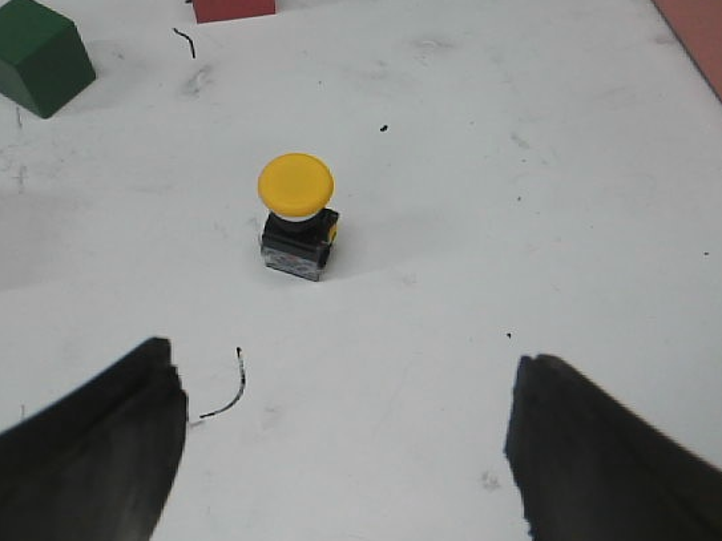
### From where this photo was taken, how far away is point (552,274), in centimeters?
~39.3 cm

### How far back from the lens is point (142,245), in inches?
~15.4 in

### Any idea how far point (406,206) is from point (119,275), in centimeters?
~17.7 cm

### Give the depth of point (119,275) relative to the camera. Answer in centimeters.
~38.1 cm

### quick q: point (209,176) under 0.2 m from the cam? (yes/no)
no

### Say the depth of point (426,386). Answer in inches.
~14.0 in

